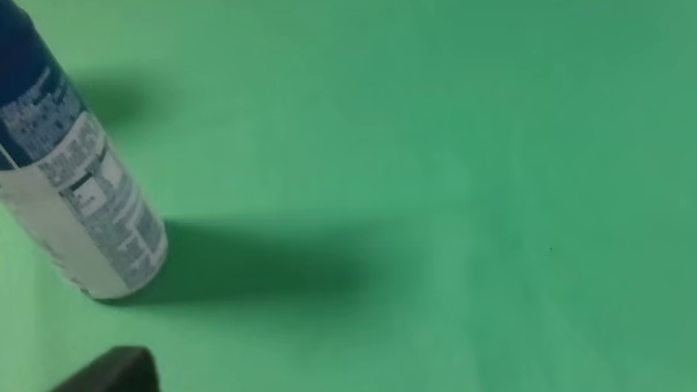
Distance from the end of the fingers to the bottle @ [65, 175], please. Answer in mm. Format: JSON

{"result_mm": 280}

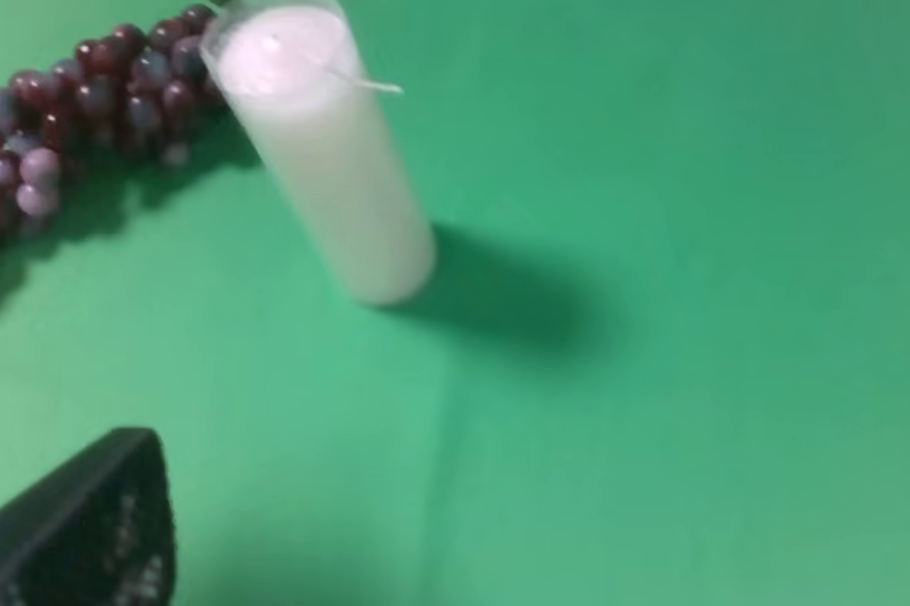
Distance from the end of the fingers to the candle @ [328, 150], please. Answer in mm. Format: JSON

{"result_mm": 248}

